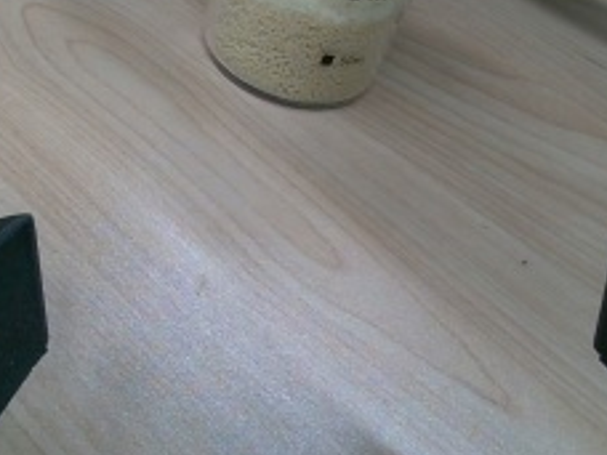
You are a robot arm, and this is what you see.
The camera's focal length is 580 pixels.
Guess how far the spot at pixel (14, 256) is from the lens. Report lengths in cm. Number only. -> 8
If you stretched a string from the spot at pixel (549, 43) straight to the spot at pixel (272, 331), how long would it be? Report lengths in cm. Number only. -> 19
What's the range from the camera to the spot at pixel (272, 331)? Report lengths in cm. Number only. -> 13
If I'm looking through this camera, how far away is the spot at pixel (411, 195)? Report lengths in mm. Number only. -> 165
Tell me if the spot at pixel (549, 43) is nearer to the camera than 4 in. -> no
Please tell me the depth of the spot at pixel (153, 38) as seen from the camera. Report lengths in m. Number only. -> 0.18
